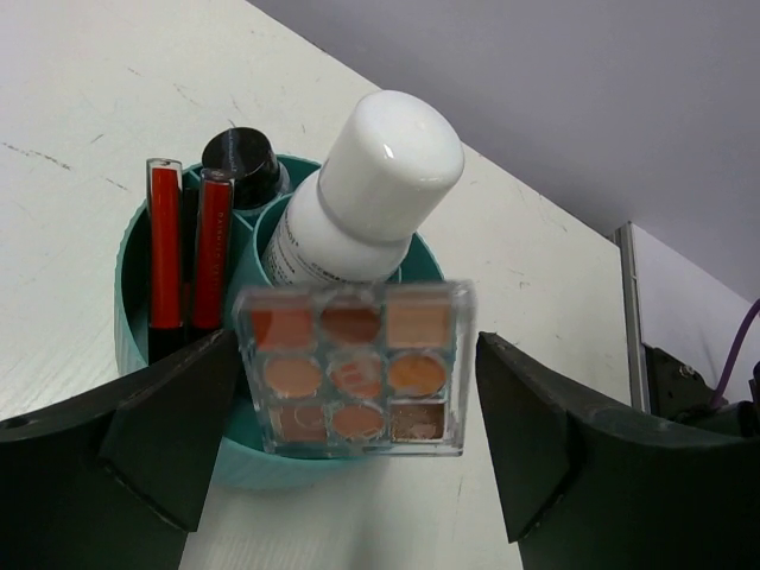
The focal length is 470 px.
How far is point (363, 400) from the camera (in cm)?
14.4
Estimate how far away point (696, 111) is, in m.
0.466
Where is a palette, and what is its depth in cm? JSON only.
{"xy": [358, 368], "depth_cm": 13.8}
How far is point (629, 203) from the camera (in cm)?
55.7
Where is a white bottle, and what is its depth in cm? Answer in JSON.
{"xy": [352, 216], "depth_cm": 13.6}
